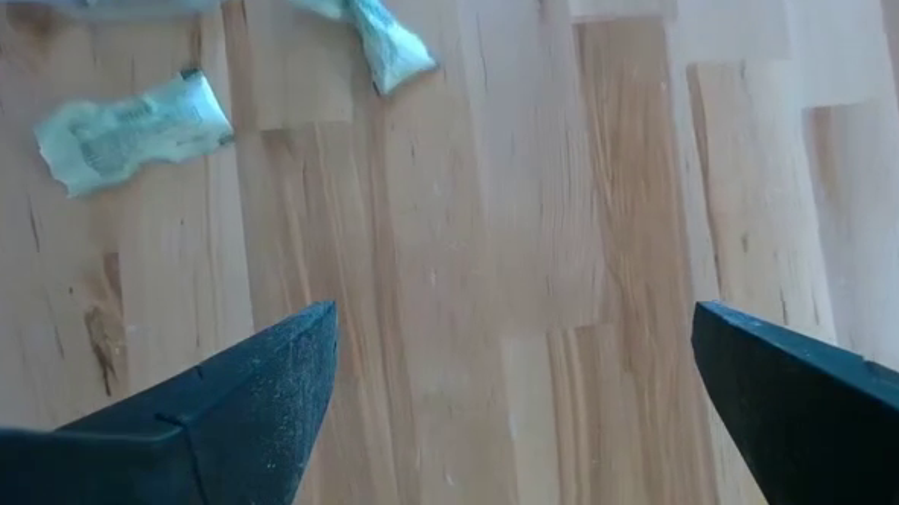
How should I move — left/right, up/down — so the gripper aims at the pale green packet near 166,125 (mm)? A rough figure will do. left: 119 / up: 32
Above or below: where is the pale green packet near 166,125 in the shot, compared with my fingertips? above
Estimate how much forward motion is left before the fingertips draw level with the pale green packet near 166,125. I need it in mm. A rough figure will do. 77
